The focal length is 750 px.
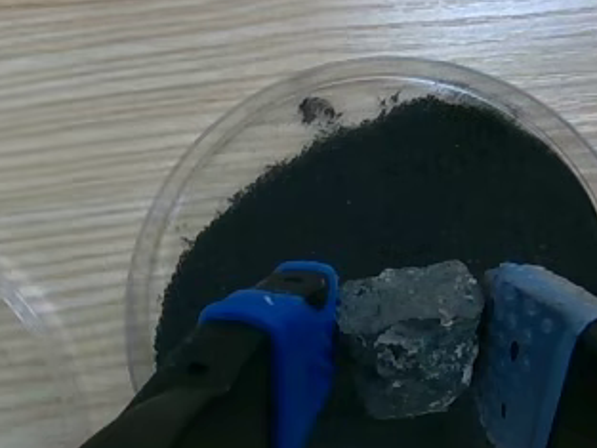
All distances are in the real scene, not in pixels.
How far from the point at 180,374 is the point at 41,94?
0.069m

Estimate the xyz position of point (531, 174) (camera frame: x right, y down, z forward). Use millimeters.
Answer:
(43, -9, 139)

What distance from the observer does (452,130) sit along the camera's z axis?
14.0 centimetres

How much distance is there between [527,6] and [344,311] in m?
0.067

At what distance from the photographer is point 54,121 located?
0.468 ft

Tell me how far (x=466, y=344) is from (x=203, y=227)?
0.174 ft

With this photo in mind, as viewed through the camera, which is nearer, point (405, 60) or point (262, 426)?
point (262, 426)

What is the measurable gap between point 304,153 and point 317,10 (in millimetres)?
26

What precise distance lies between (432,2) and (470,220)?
0.041 m

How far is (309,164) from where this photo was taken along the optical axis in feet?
0.460

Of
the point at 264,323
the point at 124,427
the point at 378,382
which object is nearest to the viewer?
the point at 124,427

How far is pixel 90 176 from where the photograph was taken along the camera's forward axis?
0.143 metres

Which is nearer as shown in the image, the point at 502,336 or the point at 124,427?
the point at 124,427

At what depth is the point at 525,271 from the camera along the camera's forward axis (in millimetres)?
131

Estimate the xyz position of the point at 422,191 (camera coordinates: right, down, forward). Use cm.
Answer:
(2.3, -0.6, 13.9)

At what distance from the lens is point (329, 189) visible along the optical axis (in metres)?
0.140

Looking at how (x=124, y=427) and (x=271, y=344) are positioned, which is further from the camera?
(x=271, y=344)

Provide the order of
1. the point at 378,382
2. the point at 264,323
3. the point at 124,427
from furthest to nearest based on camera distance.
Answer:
the point at 378,382 > the point at 264,323 > the point at 124,427

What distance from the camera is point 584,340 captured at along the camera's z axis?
10.4 centimetres

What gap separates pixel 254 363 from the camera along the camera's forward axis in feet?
0.353

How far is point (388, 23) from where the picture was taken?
0.142 m

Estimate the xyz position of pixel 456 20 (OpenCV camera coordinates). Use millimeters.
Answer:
(30, -38, 142)

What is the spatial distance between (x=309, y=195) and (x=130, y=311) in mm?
41
